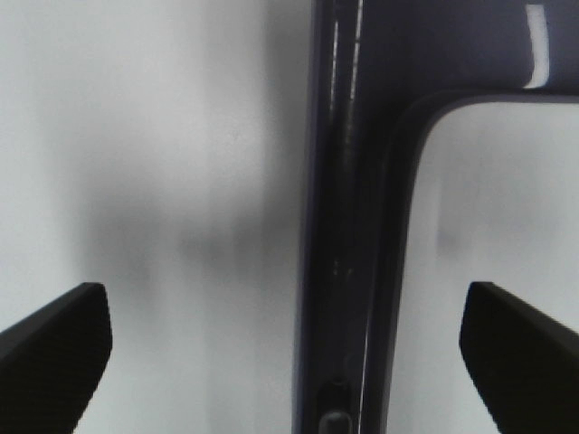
Work out how far point (478, 153) is from point (554, 118). I need it in inches.
Answer:
1.1
How much distance separates the camera from point (554, 118)? I need it in inches.
Answer:
6.3
How far is point (211, 334) from me, looking through this camera? I need it in inches.
Answer:
7.3
Estimate how far from the lens point (565, 259) is. I need it in inches.
Answer:
6.8
